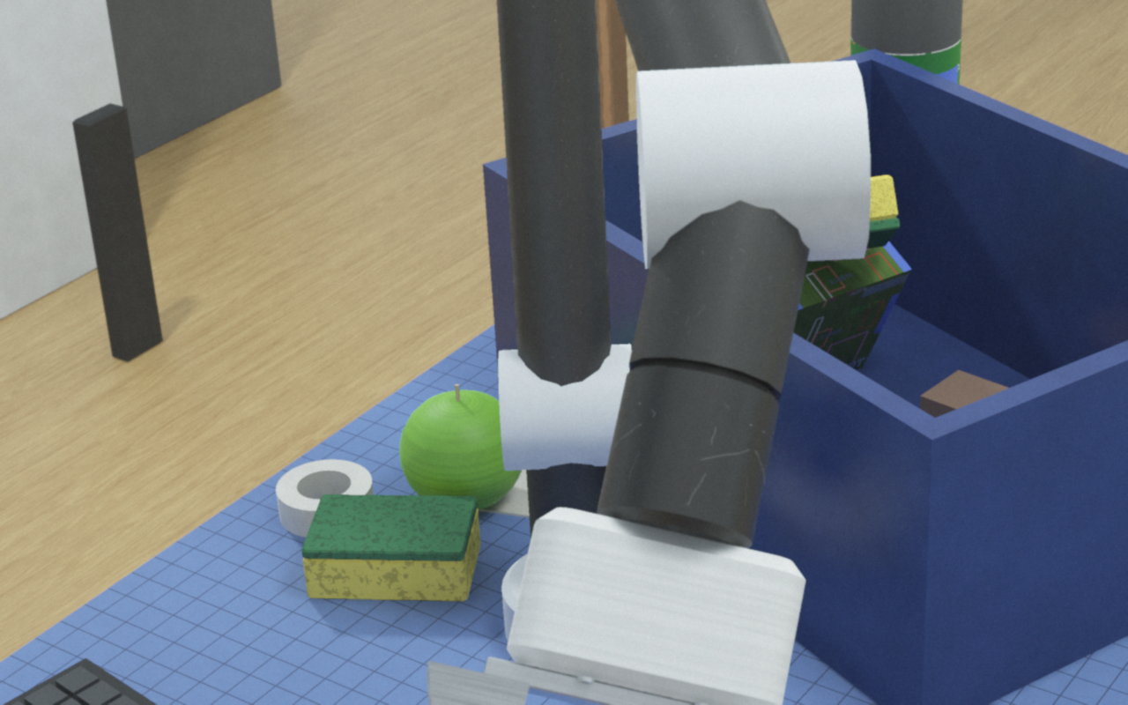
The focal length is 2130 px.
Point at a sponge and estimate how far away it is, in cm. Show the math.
Location: (392, 547)
Endpoints: (303, 545), (478, 549)
Size in the image = sqrt((478 - 303)^2 + (549 - 545)^2) = 175 px
Real size: about 9.7 cm
Distance = focal length * real size / size in the image = 2130 * 9.7 / 175 = 118.1 cm
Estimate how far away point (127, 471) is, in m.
2.714
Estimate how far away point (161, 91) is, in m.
3.623
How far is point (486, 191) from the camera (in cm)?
127.3
